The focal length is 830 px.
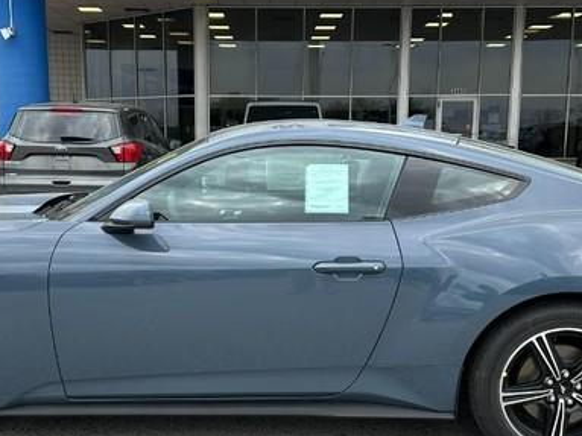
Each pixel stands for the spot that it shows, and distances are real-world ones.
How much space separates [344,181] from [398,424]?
1298 millimetres

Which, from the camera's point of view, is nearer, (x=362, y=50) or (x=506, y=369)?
(x=506, y=369)

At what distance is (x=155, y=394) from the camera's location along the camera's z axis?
139 inches

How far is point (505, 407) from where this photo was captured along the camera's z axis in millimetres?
3507

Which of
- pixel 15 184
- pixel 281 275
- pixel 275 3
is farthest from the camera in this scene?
pixel 275 3

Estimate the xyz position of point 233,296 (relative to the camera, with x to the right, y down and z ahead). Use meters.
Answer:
(-0.24, 0.33, 3.46)

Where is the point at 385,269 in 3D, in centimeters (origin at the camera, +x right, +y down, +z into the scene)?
(39, 22, 346)

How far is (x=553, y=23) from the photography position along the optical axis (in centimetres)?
2224

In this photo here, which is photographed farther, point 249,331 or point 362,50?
point 362,50

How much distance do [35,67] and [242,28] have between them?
815cm

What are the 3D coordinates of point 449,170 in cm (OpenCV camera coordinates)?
(69, -20, 371)

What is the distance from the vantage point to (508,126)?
22404 millimetres

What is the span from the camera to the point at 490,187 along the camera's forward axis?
12.2 feet

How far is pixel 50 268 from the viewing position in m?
3.48

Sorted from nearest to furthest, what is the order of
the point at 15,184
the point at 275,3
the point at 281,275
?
the point at 281,275
the point at 15,184
the point at 275,3

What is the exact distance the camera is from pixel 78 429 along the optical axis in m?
3.96

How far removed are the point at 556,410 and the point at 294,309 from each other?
3.89ft

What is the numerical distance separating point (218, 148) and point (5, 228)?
1.00 meters

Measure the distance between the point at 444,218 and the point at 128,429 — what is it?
5.93 ft

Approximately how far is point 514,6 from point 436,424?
1950 cm

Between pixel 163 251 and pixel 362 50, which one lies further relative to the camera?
pixel 362 50

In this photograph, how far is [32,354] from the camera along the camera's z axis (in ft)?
11.5

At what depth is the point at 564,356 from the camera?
3505 millimetres
